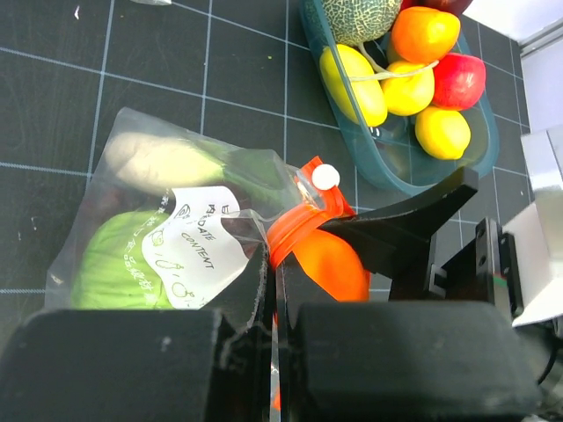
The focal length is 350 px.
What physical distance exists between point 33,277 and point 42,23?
0.241 metres

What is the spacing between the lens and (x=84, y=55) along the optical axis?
0.341 meters

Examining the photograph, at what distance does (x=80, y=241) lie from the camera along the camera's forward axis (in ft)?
1.025

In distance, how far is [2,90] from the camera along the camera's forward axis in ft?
1.002

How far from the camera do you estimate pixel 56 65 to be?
328mm

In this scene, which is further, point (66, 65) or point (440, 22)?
point (440, 22)

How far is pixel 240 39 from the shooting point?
425 millimetres

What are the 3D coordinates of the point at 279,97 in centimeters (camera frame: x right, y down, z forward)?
(-0.4, -14.6, 43.6)

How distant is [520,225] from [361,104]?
31.1 centimetres

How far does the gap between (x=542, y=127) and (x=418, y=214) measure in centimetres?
71.3

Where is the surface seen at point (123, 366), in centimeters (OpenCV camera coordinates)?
(-1.4, 1.4, 3.1)

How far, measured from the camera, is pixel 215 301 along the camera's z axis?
8.8cm

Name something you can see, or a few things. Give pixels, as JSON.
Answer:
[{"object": "orange-red zipper", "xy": [298, 227]}, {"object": "white label", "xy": [195, 245]}]

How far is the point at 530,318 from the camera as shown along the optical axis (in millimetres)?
141

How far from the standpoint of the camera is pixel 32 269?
11.57 inches

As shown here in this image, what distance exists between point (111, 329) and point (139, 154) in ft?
1.114

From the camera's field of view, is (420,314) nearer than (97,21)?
Yes

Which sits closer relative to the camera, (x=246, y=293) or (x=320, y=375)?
(x=320, y=375)
